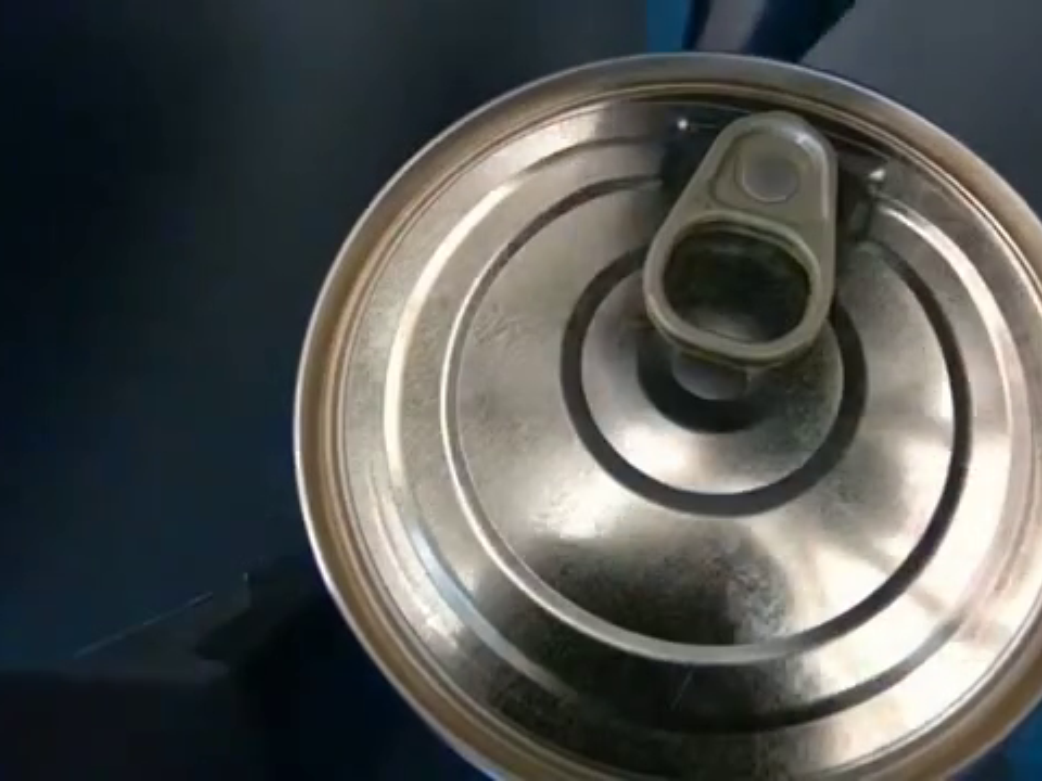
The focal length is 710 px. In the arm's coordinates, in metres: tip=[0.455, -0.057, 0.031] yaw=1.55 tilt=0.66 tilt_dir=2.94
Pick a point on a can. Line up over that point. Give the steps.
Can: pixel (710, 434)
Spot straight below the gripper: (683, 521)
Offset right in the image ≈ -0.004 m
Offset up in the image ≈ 0.006 m
Image right, in the arm's axes = (cos(yaw), sin(yaw)) = (cos(1.55), sin(1.55)) = (0.021, 1.000)
Image up, in the arm's axes = (-sin(yaw), cos(yaw)) = (-1.000, 0.021)
Move = offset right × image right + offset up × image up = -0.004 × (0.021, 1.000) + 0.006 × (-1.000, 0.021) = (-0.006, -0.004) m
New position = tip + move = (0.455, -0.057) + (-0.006, -0.004) = (0.449, -0.061) m
Length of the move = √((-0.006)² + (-0.004)²) = 0.007 m
Already lined up (within 0.02 m)? 0.007 < 0.02, so yes
